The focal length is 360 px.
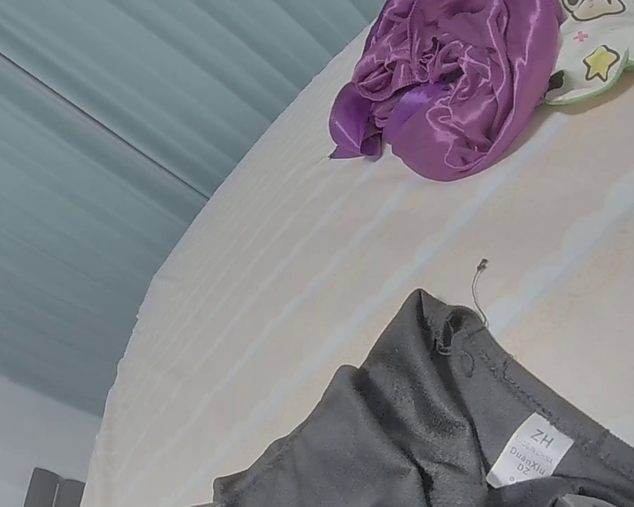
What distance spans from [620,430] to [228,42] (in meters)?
1.66

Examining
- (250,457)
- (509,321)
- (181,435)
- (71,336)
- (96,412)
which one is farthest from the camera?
(96,412)

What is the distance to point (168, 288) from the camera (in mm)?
953

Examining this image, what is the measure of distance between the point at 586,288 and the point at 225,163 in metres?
1.61

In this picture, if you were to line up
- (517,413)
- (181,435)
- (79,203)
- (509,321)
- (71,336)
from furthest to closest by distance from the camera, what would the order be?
(71,336) → (79,203) → (181,435) → (509,321) → (517,413)

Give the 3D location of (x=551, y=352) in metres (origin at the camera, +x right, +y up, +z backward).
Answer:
(0.091, -0.036, -0.119)

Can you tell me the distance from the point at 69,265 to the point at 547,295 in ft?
6.84

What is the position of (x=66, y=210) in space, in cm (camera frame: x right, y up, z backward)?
(-118.2, 24.0, -159.5)

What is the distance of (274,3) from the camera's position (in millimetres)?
1357

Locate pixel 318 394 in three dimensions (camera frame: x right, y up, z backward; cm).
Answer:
(-0.1, -8.7, -21.5)

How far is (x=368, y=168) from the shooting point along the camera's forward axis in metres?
0.36

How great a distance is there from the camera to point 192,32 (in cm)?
135.9

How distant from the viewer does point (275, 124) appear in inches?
44.19

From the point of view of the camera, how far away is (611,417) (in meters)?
0.09

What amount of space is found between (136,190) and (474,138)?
1678 millimetres

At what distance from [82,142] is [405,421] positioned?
180.2cm

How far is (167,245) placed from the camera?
1.74 metres

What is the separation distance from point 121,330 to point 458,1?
216.1cm

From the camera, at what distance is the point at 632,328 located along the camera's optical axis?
0.10m

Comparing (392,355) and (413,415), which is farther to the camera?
(392,355)

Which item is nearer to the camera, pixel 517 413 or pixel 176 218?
pixel 517 413

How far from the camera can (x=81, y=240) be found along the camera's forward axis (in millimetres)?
1672

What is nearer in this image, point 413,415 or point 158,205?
point 413,415
